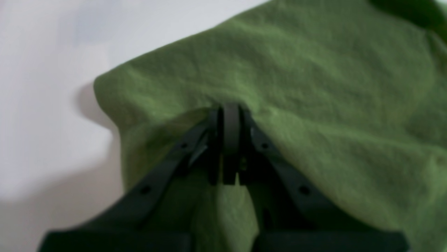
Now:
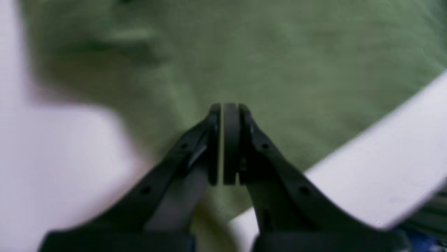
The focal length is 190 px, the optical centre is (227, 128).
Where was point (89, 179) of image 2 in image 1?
out of view
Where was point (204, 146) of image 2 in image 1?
on the gripper
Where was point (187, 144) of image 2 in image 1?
on the gripper
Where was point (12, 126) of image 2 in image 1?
out of view
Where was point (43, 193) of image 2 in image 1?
out of view
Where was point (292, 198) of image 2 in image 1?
on the gripper
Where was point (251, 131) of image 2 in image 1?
on the gripper
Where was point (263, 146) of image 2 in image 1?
on the gripper
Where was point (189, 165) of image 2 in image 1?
on the gripper
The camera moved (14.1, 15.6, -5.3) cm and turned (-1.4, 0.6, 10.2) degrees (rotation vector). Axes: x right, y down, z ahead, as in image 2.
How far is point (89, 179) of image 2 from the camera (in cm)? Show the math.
In image 1: out of view, so can't triangulate
Estimated depth ~ 14.1 cm
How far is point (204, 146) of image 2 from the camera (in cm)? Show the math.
In image 1: it moves with the camera, so can't triangulate
Estimated depth ~ 8.8 cm
